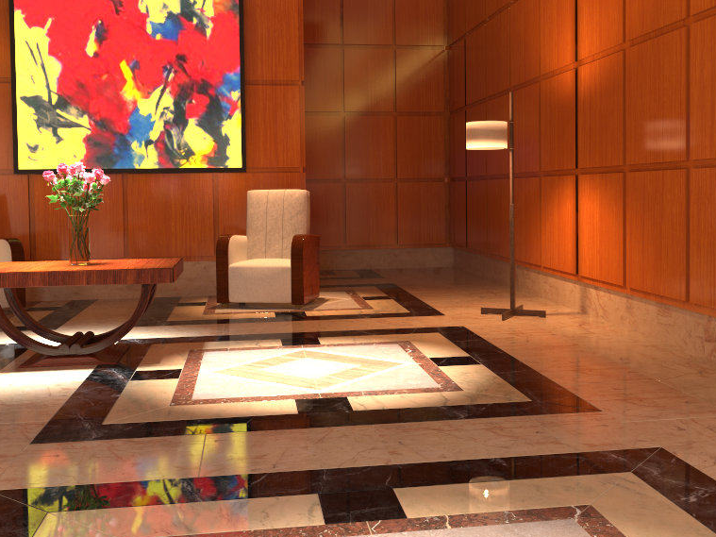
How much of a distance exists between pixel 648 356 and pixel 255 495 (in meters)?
2.81

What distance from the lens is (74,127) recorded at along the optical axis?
7357mm

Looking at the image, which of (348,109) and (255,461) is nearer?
(255,461)

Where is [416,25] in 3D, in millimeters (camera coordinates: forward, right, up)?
(9911, 704, 2931)

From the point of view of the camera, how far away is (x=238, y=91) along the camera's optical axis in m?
7.51

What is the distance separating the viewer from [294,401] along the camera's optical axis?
381 centimetres

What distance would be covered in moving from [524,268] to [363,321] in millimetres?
2171

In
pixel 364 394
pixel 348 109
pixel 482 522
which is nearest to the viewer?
pixel 482 522

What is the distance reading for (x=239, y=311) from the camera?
667 cm

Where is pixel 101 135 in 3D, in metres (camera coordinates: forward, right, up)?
(7.39, -2.26, 1.18)

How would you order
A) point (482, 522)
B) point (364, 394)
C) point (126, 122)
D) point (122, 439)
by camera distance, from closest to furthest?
1. point (482, 522)
2. point (122, 439)
3. point (364, 394)
4. point (126, 122)

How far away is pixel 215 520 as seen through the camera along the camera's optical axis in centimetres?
246

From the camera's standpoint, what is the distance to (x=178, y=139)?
748 cm

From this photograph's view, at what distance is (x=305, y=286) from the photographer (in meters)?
6.76

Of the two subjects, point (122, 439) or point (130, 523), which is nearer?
point (130, 523)

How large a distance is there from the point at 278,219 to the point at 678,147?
352cm

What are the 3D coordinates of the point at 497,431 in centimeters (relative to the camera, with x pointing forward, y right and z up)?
(327, 54, -63)

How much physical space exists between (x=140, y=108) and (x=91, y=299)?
5.81 ft

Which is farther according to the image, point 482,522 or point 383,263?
point 383,263

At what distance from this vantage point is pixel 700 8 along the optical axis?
4417 millimetres

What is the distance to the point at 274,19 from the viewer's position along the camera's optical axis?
7.56 meters

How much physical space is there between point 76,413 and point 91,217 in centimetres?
416

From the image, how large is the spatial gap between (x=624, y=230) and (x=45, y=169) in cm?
490
